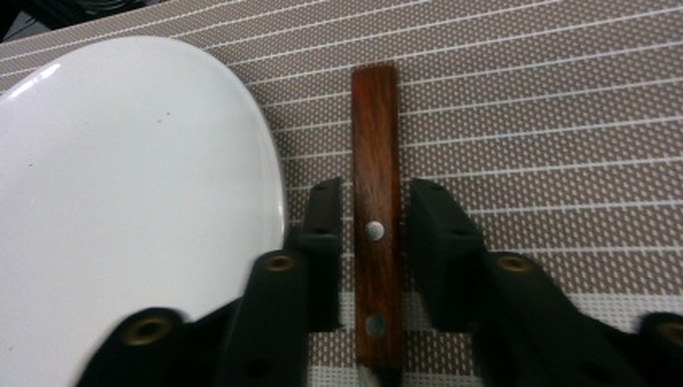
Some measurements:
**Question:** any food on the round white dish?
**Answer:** No, no food on it.

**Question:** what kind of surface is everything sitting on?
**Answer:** A woven grey-brown mat with thin white stripes.

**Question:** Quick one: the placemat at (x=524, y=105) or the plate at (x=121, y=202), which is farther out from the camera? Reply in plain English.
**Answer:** Comparing the plate at (x=121, y=202) with the placemat at (x=524, y=105), the object at greater depth is the plate.

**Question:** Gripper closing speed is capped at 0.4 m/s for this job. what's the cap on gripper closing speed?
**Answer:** 0.4 m/s

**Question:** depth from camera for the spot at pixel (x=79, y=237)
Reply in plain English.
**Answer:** The spot at pixel (x=79, y=237) sits 152 millimetres from the camera.

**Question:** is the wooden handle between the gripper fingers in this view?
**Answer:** Yes, it's between them.

